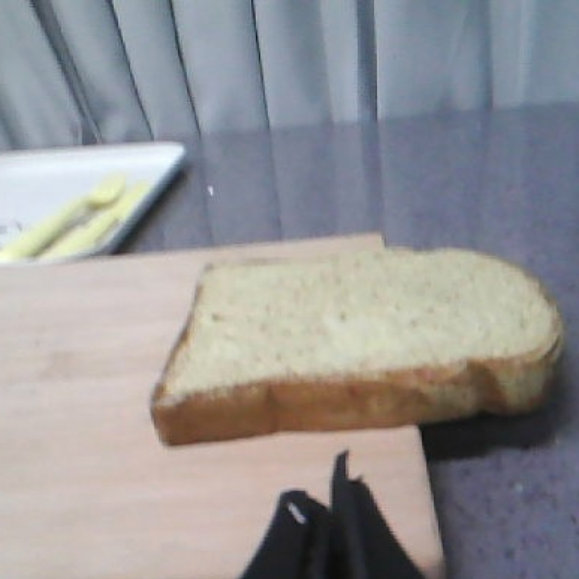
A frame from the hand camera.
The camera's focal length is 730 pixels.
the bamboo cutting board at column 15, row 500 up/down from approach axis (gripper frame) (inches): 2.2 down
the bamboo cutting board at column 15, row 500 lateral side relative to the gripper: left
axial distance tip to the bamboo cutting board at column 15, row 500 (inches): 4.0
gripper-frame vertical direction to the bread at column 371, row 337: down
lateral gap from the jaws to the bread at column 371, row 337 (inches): 0.7 to the right
